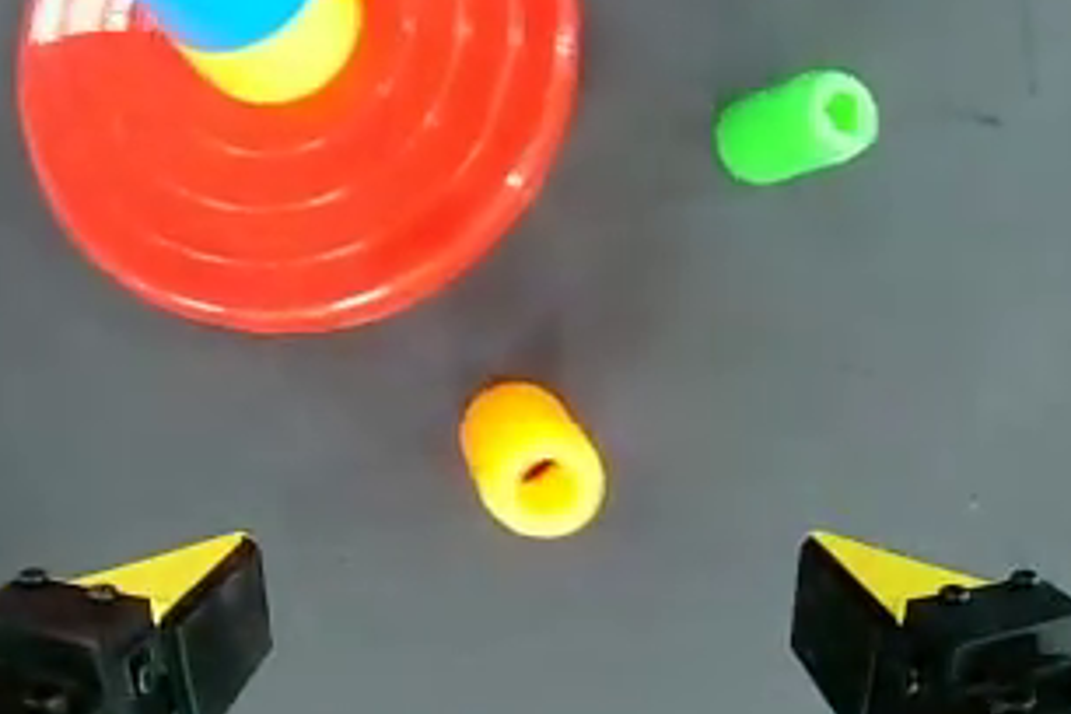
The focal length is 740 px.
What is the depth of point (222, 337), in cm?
20.7
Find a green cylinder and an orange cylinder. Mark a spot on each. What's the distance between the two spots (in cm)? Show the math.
Green cylinder: pixel (813, 120), depth ≈ 17.8 cm
Orange cylinder: pixel (533, 460), depth ≈ 16.9 cm
Difference across the image ≈ 10.9 cm
Depth difference = 17.8 - 16.9 = 0.9 cm
Straight-line distance = √(difference across the image² + depth difference²) = √(10.9² + 0.9²) = 10.9 cm
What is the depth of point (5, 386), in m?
0.195
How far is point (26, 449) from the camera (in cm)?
19.7
